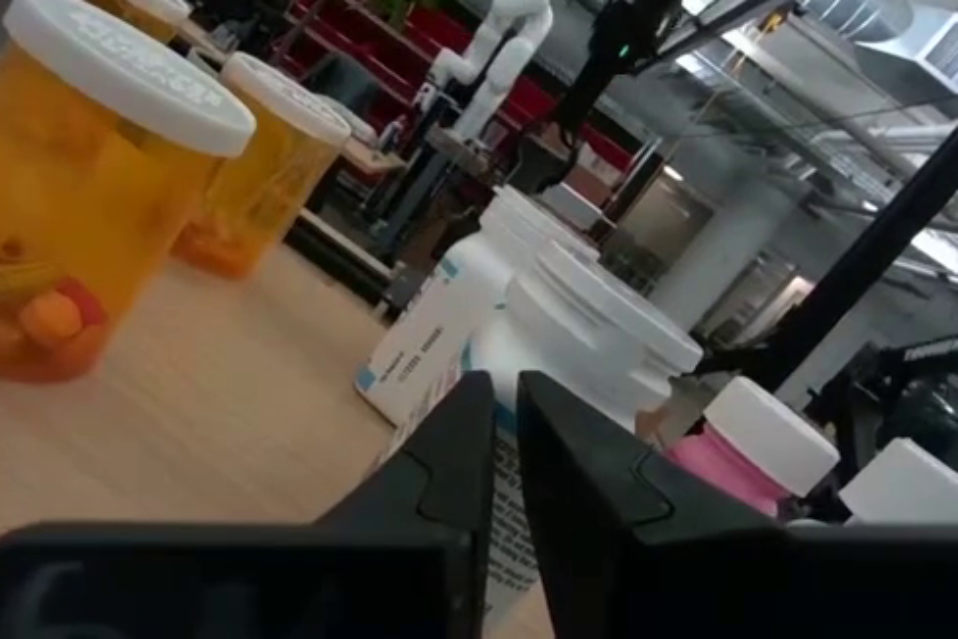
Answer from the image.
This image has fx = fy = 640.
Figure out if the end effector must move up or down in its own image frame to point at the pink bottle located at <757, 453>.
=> Should be down.
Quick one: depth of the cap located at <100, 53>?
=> Roughly 10.3 cm from the viewpoint.
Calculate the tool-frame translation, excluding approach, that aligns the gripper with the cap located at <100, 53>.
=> To center the cap located at <100, 53> on the tool axis, the gripper moves 6.8 cm to the left and 5.7 cm up.
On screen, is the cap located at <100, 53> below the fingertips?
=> No.
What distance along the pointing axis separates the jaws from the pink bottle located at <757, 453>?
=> 8.3 cm forward.
